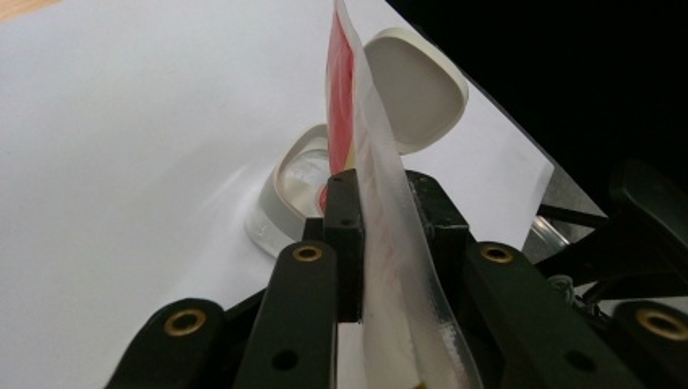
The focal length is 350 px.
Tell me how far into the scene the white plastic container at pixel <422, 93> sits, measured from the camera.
Around 210 mm
